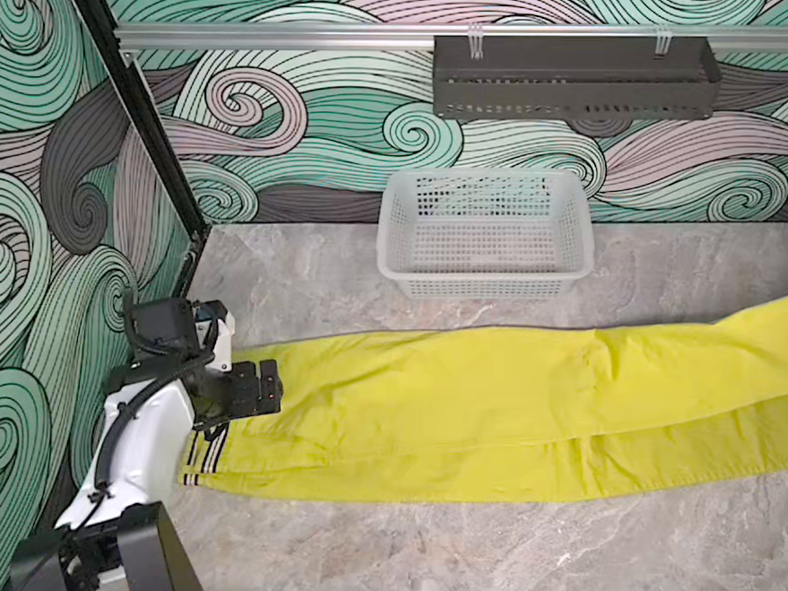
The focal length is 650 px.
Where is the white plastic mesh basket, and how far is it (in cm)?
(449, 235), 121.4 cm
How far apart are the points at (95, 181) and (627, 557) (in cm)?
91.8
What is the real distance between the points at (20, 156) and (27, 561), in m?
0.587
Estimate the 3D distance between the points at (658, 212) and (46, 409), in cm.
104.3
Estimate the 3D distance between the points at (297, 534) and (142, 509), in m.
0.458
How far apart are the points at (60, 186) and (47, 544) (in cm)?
61.2
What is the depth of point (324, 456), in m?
0.925
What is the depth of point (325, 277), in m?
1.169
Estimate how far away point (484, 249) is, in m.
1.194
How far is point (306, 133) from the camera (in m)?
1.126
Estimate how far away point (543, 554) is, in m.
0.852
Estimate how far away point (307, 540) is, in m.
0.866
